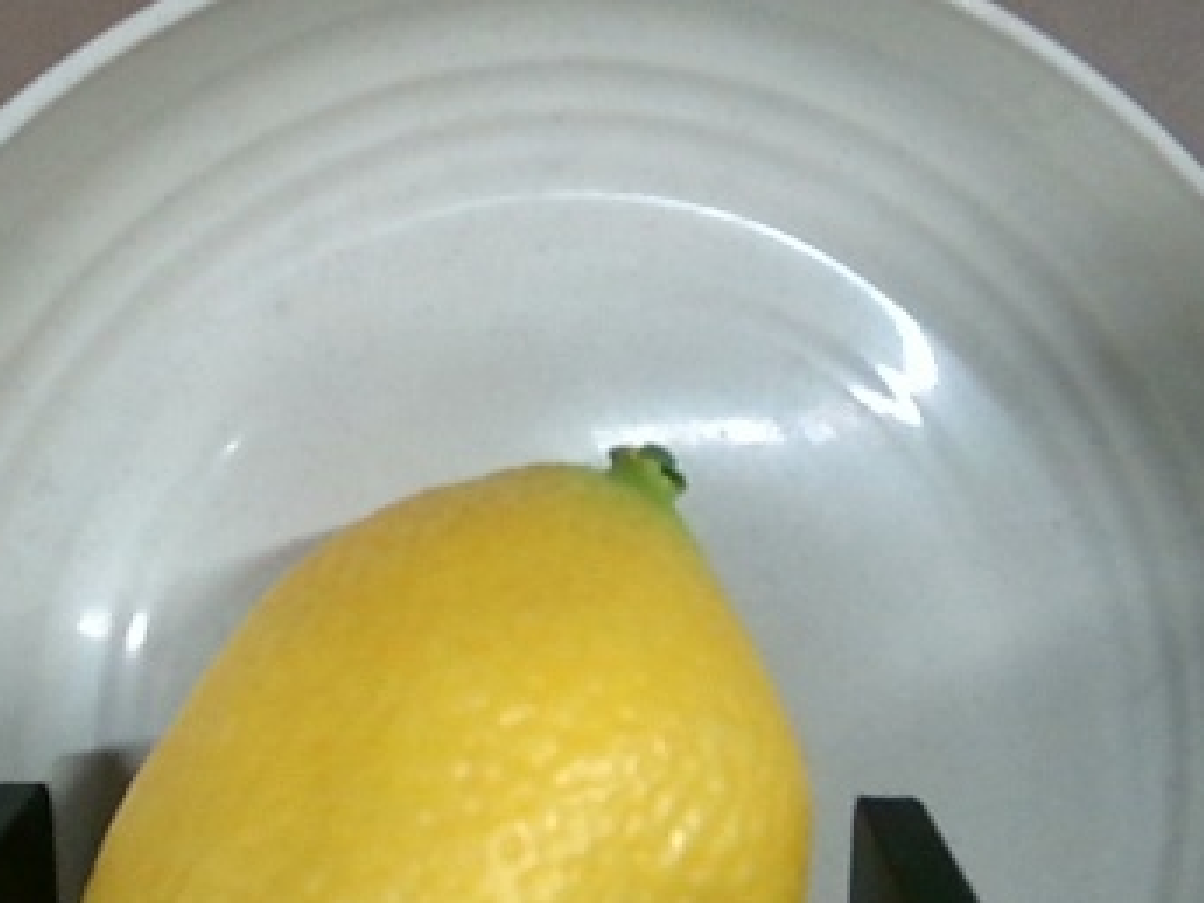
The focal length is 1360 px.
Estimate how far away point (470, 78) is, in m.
0.16
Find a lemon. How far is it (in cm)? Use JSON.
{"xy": [460, 841], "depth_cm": 10.4}
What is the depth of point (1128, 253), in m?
0.17
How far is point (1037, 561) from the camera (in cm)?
17.4
